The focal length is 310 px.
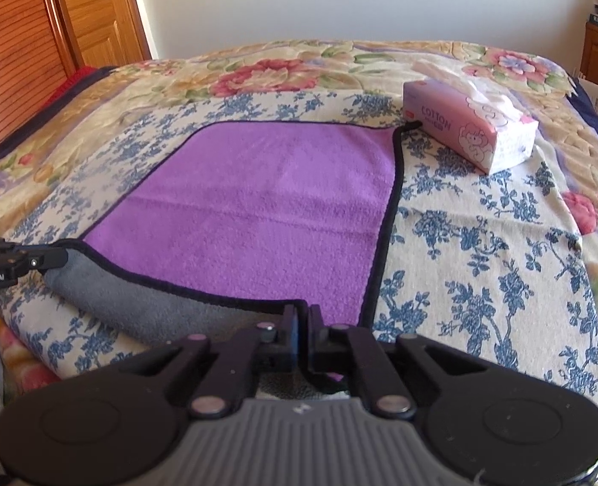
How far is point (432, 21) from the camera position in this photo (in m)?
1.11

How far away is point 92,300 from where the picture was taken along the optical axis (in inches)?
7.89

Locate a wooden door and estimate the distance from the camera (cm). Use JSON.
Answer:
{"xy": [88, 9], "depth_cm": 102.7}

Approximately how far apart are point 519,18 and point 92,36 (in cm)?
214.7

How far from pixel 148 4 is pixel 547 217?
2.16 meters

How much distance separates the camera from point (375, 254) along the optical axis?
223mm

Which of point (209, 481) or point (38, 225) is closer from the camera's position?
point (209, 481)

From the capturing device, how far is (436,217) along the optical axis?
0.24 m

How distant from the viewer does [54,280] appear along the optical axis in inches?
8.59

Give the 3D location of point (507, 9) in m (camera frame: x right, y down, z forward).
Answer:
(0.964, -1.079, 0.909)

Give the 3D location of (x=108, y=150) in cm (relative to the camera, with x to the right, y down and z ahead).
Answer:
(-32.0, -15.3, 44.4)

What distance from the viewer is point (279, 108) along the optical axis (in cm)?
44.5

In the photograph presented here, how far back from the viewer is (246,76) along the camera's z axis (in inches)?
25.61

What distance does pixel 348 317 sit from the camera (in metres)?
0.19

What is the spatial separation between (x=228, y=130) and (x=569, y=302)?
0.42 metres

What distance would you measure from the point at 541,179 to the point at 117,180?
1.683 feet

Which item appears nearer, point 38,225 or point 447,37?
point 38,225

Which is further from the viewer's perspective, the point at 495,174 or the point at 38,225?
the point at 38,225
